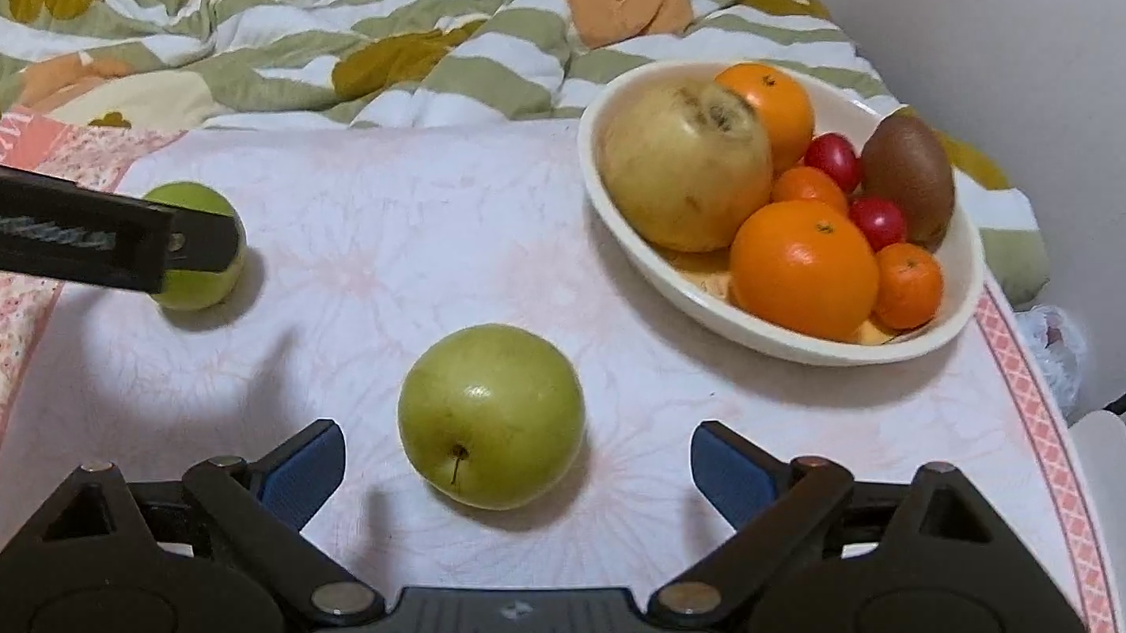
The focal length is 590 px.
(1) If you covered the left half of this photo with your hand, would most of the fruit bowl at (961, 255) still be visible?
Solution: yes
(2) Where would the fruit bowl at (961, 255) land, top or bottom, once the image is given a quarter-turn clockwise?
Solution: bottom
